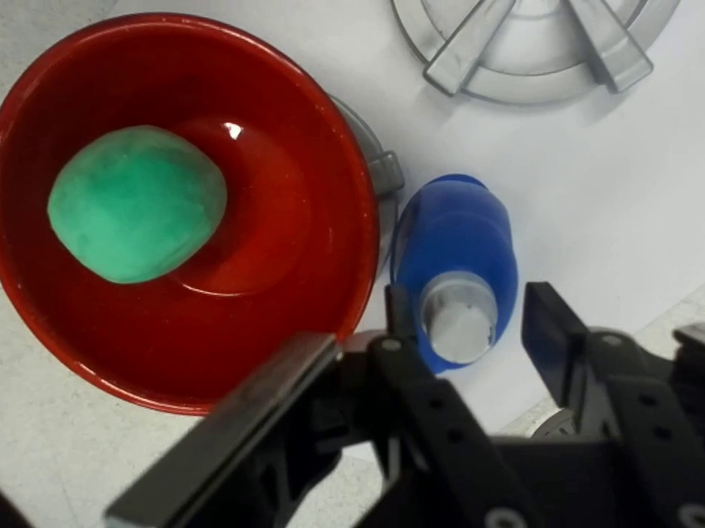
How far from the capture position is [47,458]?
0.958 metres

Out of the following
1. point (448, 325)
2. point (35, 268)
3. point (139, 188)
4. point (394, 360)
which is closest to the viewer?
point (394, 360)

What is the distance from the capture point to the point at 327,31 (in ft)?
0.856

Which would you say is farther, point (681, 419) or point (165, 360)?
point (165, 360)

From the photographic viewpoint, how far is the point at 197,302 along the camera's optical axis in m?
0.282

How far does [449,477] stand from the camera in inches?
2.97

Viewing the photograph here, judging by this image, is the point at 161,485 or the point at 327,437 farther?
the point at 327,437

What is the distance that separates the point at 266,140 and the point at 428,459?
205mm

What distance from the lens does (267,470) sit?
0.315 feet

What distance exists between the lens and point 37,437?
94.7 cm

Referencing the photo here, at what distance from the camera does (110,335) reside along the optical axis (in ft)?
0.848

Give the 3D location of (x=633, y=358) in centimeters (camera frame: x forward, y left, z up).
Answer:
(11.7, -6.3, -2.1)

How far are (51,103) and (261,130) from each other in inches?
3.35

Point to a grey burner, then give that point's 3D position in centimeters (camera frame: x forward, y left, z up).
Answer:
(388,174), at (25.6, -1.7, 4.3)

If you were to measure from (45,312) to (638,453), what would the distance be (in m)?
0.245

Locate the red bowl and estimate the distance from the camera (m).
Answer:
(92, 331), 0.256 m

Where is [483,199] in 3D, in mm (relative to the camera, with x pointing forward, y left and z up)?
(217, -53, 26)

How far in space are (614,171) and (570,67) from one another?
0.055 m

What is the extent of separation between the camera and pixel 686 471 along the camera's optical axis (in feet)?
0.251
